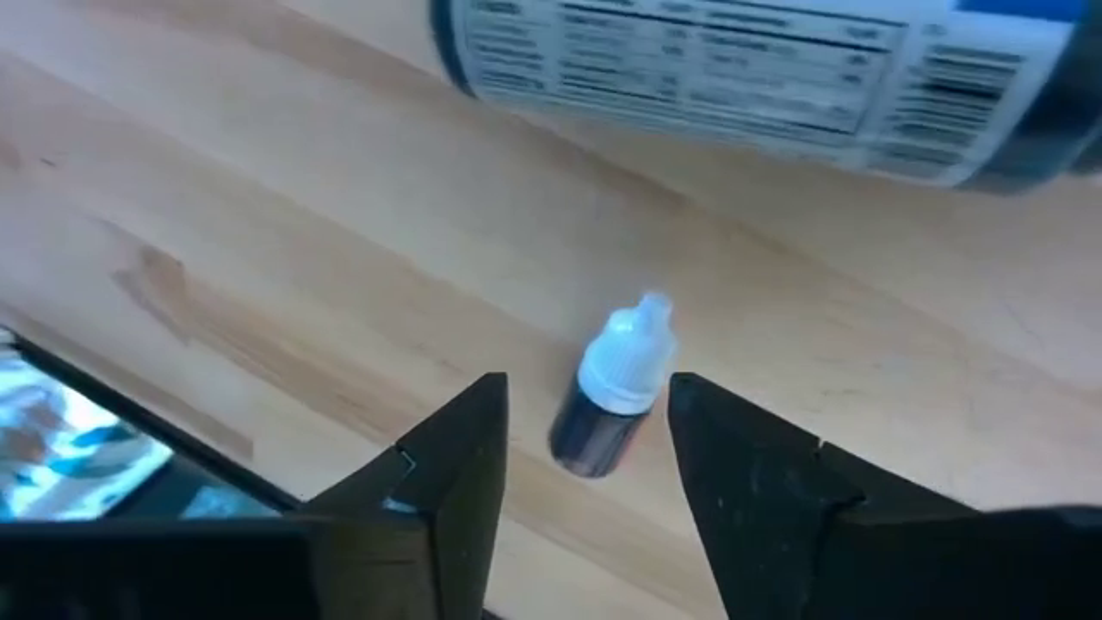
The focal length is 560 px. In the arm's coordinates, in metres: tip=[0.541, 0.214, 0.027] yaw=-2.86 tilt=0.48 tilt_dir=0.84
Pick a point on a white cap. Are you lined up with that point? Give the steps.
White cap: at (610, 390)
Going straight down, the gripper lands at: (609, 390)
Offset right in the image ≈ 0.000 m
Offset up in the image ≈ 0.000 m
Image right, in the arm's axes = (cos(yaw), sin(yaw)) = (cos(-2.86), sin(-2.86)) = (-0.961, -0.278)
Image up, in the arm's axes = (-sin(yaw), cos(yaw)) = (0.278, -0.961)
Move = offset right × image right + offset up × image up = 0.000 × (-0.961, -0.278) + 0.000 × (0.278, -0.961) = (0.000, 0.000) m
Goal = tip + move = (0.541, 0.214) + (0.000, 0.000) = (0.541, 0.214) m
Length of the move = √(0.000² + 0.000²) = 0.000 m
Lined up (within 0.02 m)? 0.000 < 0.02, so yes
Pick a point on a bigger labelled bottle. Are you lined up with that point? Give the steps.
Bigger labelled bottle: at (758, 78)
Going straight down, the gripper lands at: (609, 390)
Offset right in the image ≈ 0.017 m
Offset up in the image ≈ 0.063 m
Image right, in the arm's axes = (cos(yaw), sin(yaw)) = (cos(-2.86), sin(-2.86)) = (-0.961, -0.278)
Image up, in the arm's axes = (-sin(yaw), cos(yaw)) = (0.278, -0.961)
Move = offset right × image right + offset up × image up = 0.017 × (-0.961, -0.278) + 0.063 × (0.278, -0.961) = (0.001, -0.065) m
Goal = tip + move = (0.541, 0.214) + (0.001, -0.065) = (0.542, 0.149) m
Length of the move = √(0.001² + (-0.065)²) = 0.065 m
Lined up (within 0.02 m)? 0.065 ≥ 0.02, so no
